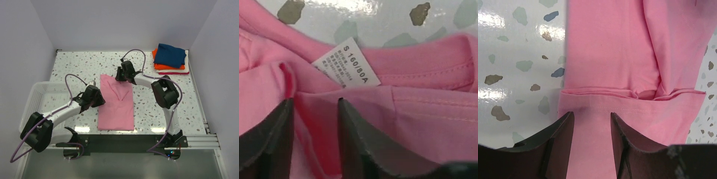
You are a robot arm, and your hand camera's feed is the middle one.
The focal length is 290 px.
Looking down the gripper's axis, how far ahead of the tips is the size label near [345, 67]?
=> 0.025 metres
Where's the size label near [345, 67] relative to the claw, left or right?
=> right
